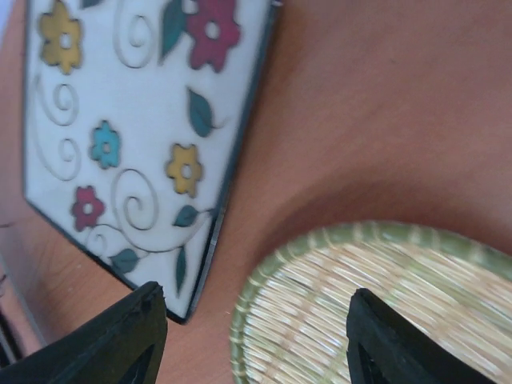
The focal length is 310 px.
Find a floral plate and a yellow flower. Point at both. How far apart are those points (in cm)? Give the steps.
Floral plate: pixel (139, 86), depth ≈ 20.1 cm
Yellow flower: pixel (184, 168), depth ≈ 19.3 cm
Difference in the image plane ≈ 6.2 cm
Depth difference = 20.1 - 19.3 = 0.8 cm
Total distance = √(difference in the image plane² + depth difference²) = √(6.2² + 0.8²) = 6.3 cm
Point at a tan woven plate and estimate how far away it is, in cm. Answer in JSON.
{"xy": [446, 282], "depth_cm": 12.9}
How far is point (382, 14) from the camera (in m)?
0.136
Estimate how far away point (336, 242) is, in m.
0.146
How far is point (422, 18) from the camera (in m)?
0.129
